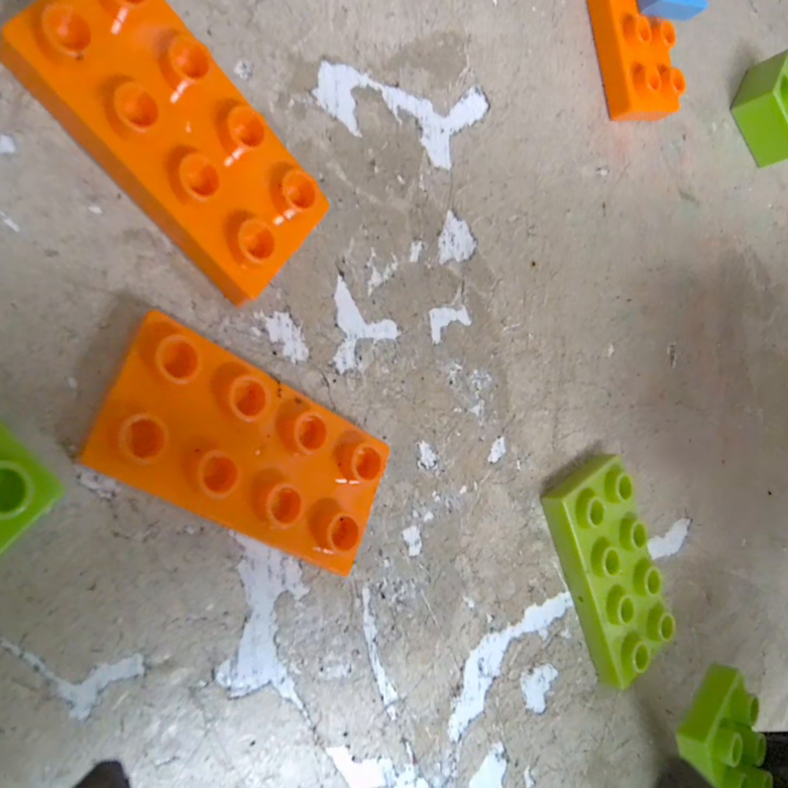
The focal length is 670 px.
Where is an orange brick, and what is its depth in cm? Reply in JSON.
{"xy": [100, 51], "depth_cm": 12.9}
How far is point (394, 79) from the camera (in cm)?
18.4
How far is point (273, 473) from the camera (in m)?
0.145
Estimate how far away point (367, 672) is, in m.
0.168
